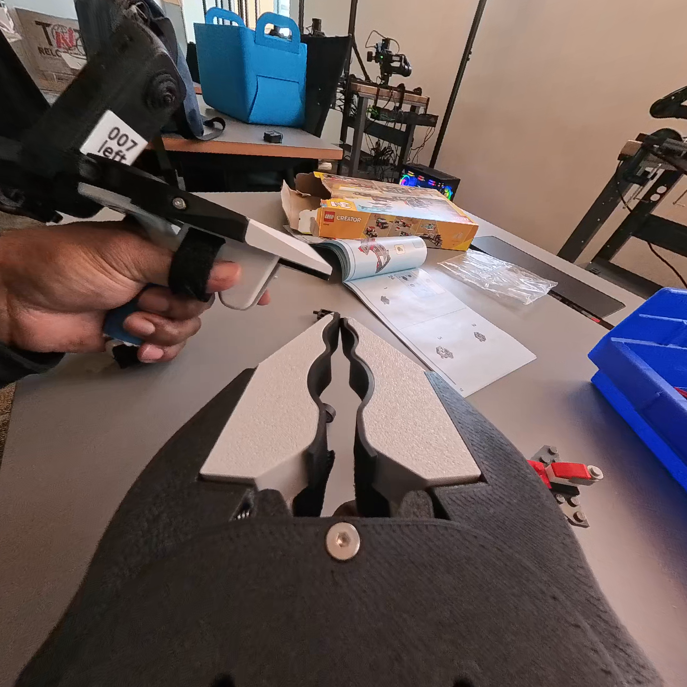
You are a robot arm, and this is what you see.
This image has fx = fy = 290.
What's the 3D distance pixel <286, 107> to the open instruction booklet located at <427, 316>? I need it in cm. 131.6cm
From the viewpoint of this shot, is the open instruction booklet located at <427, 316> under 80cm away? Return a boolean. true
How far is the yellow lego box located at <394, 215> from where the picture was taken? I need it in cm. 44.1cm
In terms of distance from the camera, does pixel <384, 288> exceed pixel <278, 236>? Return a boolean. true
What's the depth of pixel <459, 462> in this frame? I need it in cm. 6.9cm
